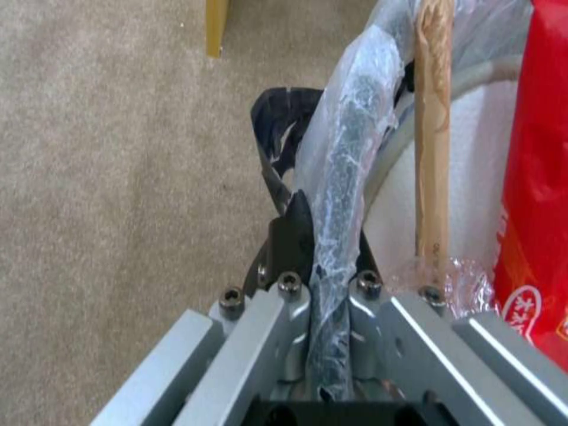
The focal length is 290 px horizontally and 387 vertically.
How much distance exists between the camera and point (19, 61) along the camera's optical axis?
0.48 m

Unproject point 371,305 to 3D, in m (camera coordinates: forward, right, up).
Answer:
(0.093, 0.028, -0.022)

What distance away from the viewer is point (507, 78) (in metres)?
0.16

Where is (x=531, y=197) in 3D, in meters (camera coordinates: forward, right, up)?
(0.141, 0.122, 0.006)

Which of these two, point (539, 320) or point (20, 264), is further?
point (20, 264)

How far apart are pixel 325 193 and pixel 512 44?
0.13 m

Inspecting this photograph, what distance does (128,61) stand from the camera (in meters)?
0.53

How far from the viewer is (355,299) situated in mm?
94

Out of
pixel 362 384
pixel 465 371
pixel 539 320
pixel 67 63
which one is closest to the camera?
pixel 465 371

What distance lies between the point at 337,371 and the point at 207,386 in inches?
1.88

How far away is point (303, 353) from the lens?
9.6 centimetres

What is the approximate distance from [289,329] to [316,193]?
0.04 meters

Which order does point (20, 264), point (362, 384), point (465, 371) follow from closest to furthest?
point (465, 371) → point (362, 384) → point (20, 264)

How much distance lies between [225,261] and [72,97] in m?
0.34

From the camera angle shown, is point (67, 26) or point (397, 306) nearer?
point (397, 306)

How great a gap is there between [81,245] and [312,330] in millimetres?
432

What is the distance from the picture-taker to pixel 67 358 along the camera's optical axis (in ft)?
1.20

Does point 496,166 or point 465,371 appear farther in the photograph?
point 496,166

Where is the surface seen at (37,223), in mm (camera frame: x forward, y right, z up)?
(407, -349, -9)

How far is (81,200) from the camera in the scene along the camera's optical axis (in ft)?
1.41

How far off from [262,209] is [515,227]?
372mm

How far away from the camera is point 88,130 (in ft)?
1.54

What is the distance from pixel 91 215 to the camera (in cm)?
42.7
